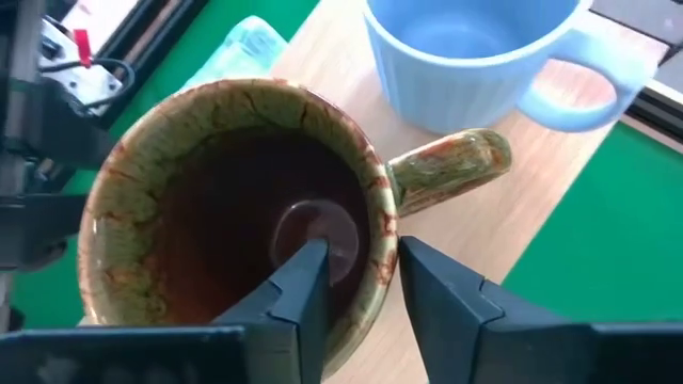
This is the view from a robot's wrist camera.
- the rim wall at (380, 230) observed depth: 9cm
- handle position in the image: (448, 160)
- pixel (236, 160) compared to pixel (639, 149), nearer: Pixel (236, 160)
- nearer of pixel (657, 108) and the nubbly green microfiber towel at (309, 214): Nubbly green microfiber towel not found
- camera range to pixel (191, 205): 14cm
